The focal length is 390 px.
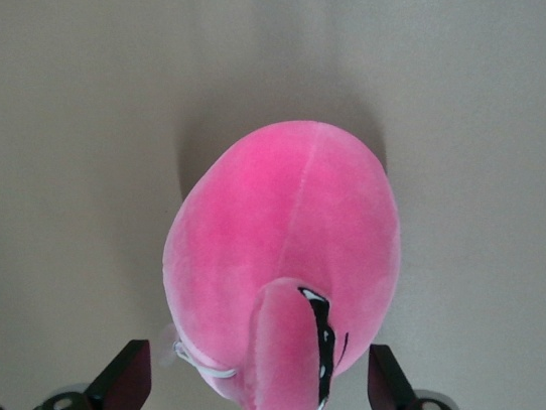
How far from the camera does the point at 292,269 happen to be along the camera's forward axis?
0.165m

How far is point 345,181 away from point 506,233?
0.161m

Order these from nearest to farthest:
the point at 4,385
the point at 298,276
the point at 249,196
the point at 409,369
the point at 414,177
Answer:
the point at 298,276
the point at 249,196
the point at 414,177
the point at 409,369
the point at 4,385

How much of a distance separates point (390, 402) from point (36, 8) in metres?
0.327

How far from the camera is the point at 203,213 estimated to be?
7.76 inches

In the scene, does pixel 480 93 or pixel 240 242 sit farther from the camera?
pixel 480 93

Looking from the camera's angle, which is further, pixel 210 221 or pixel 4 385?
pixel 4 385

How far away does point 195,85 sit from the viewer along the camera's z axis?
278 millimetres

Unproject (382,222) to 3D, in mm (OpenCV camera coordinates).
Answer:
(54, 9, 190)

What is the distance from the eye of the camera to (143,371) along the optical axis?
14.7cm

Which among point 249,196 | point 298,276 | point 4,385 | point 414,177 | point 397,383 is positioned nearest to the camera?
point 397,383

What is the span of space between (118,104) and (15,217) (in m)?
0.157

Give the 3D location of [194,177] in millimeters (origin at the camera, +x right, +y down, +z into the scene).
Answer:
(-60, -21, 305)

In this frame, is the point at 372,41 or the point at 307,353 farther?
the point at 372,41

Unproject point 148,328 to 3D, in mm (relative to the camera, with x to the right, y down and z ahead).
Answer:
(-121, 121, 377)

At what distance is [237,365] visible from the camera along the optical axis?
0.588ft

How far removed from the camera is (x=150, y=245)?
339 mm

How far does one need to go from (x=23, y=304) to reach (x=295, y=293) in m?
0.374

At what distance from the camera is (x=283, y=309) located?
0.135 metres

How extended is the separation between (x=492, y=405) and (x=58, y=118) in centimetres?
43.9

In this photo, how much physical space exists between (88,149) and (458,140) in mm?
277

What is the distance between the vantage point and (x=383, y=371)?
0.125m

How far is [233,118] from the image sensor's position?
0.925ft
